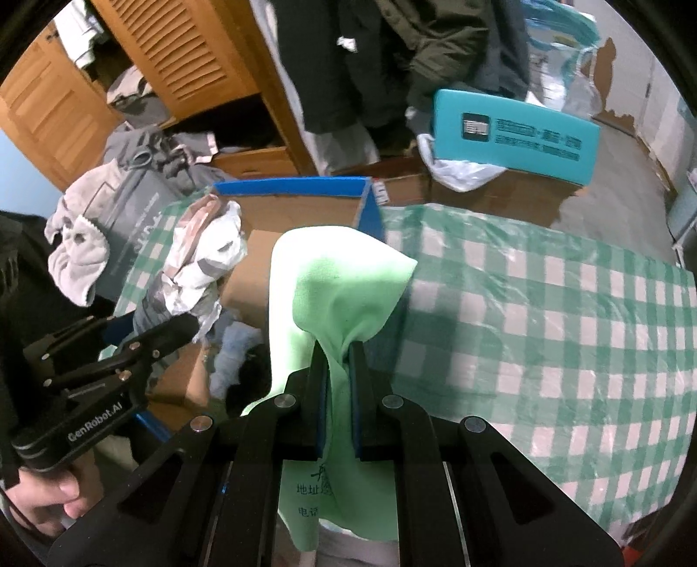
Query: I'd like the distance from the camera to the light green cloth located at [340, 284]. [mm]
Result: approximately 136mm
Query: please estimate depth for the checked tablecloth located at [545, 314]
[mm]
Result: approximately 246mm
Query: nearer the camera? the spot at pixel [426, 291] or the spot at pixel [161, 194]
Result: the spot at pixel [426, 291]
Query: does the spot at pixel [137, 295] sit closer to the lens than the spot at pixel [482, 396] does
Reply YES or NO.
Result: NO
